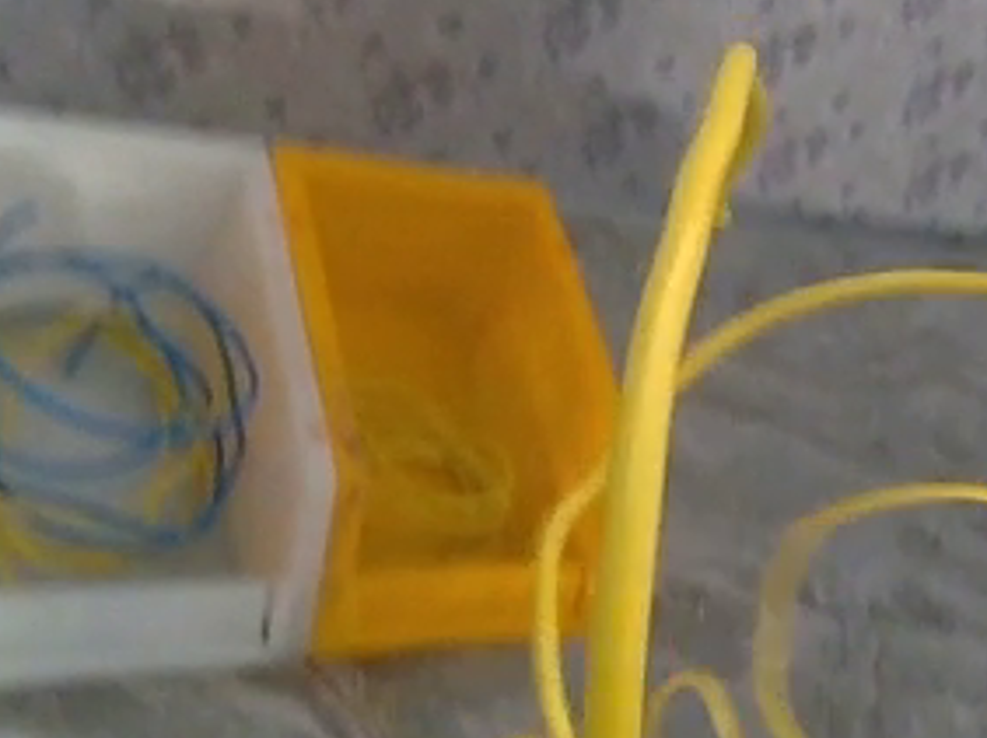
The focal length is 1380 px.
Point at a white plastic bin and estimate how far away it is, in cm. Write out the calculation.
Pixel: (176, 197)
Edge pixels: (98, 123), (122, 671)
Apparent span = sqrt((122 - 98)**2 + (671 - 123)**2) = 549 px
Physical span ~ 18.6 cm
Depth = focal length * physical span / apparent span = 1380 * 18.6 / 549 = 46.8 cm
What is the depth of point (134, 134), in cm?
47.9
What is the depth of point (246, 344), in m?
0.480
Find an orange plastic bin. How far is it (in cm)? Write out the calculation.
Pixel: (439, 285)
Edge pixels: (436, 170), (474, 641)
Apparent span = sqrt((474 - 436)**2 + (641 - 170)**2) = 473 px
Physical span ~ 18.3 cm
Depth = focal length * physical span / apparent span = 1380 * 18.3 / 473 = 53.4 cm
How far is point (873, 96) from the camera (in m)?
0.735
